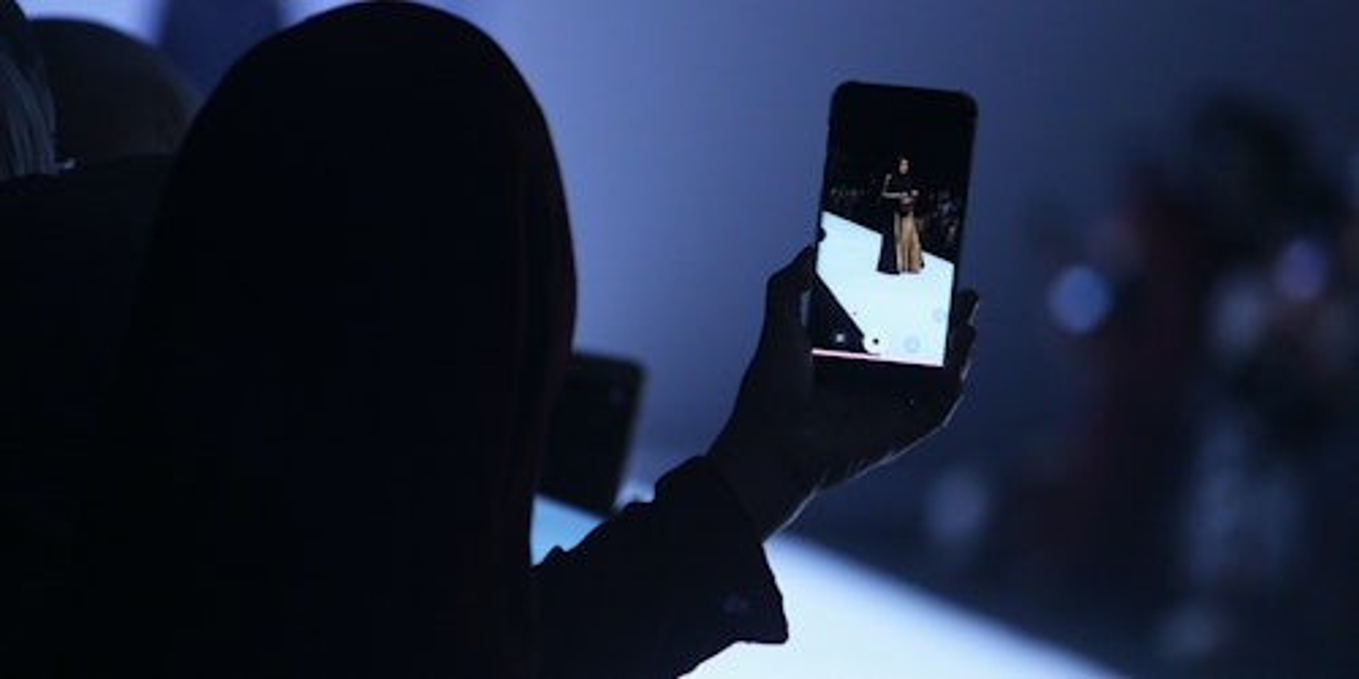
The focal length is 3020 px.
The real-world width of the smartphone at (890, 234) is close to 7 cm.
The depth of the smartphone at (890, 234) is 144 cm.
The longest measurement of the smartphone at (890, 234) is around 15 cm.
